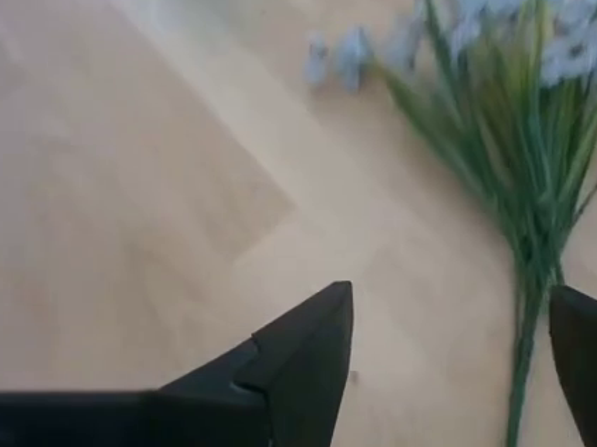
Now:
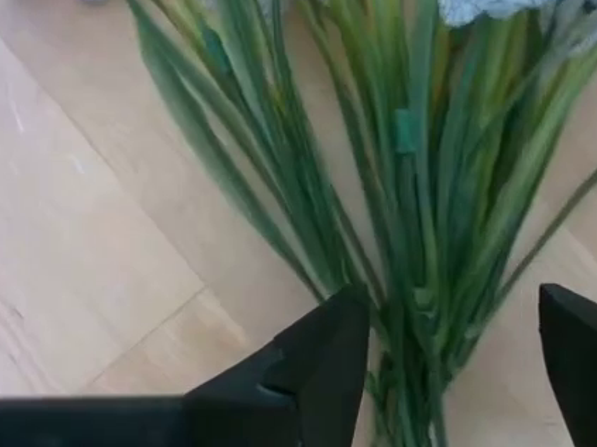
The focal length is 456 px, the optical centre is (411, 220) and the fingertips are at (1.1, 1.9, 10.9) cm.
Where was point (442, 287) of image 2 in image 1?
[552, 194]
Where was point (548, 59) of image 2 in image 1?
[587, 102]
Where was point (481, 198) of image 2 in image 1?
[564, 159]
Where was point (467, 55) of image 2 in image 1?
[551, 102]
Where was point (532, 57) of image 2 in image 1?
[578, 102]
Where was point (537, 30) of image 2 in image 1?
[580, 88]
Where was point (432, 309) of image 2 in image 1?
[549, 204]
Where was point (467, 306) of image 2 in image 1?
[564, 209]
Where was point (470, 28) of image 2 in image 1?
[552, 89]
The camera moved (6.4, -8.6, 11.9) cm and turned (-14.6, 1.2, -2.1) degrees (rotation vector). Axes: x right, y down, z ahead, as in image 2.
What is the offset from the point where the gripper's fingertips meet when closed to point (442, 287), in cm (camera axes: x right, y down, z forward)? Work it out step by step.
Match in image 1: (552, 194)
Lens distortion: small
With the camera's turn undone = (552, 194) rotated by (14.6, -1.2, 2.1) degrees = (551, 79)
Parallax in y = 79 − 287 = -208 px
Pixels from centre = 79 − 220 = -141 px
Depth = (focal length × move down − pixels from centre × move ahead) ÷ parallax = (456 × (-8.6) − (-141) × 11.9) ÷ (-208) = (-3921.6 − (-1677.9)) ÷ (-208) = -2243.7 ÷ (-208) = 10.8 cm
Right of the camera = (x − centre x) × depth ÷ focal length = (442 − 411) × 10.8 ÷ 456 = 0.7 cm
Down from the camera = (y − centre y) × depth ÷ focal length = (287 − 220) × 10.8 ÷ 456 = 1.6 cm
From the fingertips = (right, down, depth) − fingertips = (0.7, 1.6, 10.8) − (1.1, 1.9, 10.9) = (-0.4, -0.3, -0.1) cm
Between the fingers? yes
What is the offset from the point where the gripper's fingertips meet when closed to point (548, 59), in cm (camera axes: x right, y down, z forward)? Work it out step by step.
Match in image 1: (587, 102)
Lens distortion: small
With the camera's turn undone = (587, 102) rotated by (14.6, -1.2, 2.1) degrees = (601, -25)
Parallax in y = -25 − 59 = -84 px
Pixels from centre = -25 − 220 = -245 px
Depth = (focal length × move down − pixels from centre × move ahead) ÷ parallax = (456 × (-8.6) − (-245) × 11.9) ÷ (-84) = (-3921.6 − (-2915.5)) ÷ (-84) = -1006.1 ÷ (-84) = 12.0 cm
Right of the camera = (x − centre x) × depth ÷ focal length = (548 − 411) × 12.0 ÷ 456 = 3.6 cm
Down from the camera = (y − centre y) × depth ÷ focal length = (59 − 220) × 12.0 ÷ 456 = -4.2 cm
From the fingertips = (right, down, depth) − fingertips = (3.6, -4.2, 12.0) − (1.1, 1.9, 10.9) = (2.5, -6.1, 1.1) cm
Between the fingers? no
